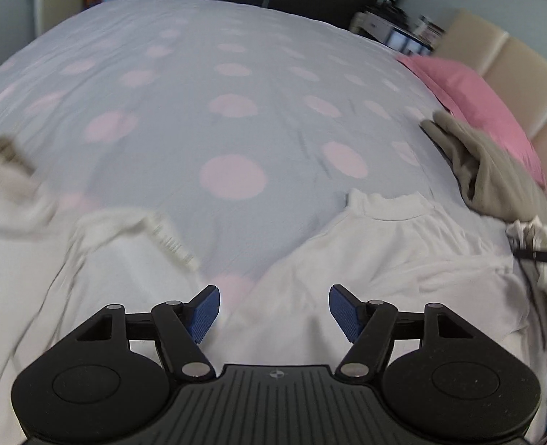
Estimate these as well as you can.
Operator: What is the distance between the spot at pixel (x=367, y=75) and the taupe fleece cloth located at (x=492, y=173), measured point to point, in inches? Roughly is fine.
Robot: ~19 inches
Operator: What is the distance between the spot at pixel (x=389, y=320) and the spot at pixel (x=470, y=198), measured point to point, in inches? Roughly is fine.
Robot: ~20 inches
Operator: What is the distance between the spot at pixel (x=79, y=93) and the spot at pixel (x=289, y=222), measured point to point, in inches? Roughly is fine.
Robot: ~16 inches
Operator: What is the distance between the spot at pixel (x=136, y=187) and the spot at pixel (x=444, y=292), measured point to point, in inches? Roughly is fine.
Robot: ~14 inches
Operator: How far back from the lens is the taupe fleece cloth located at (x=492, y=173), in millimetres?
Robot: ~402 millimetres
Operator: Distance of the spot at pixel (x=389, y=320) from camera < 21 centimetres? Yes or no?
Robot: Yes
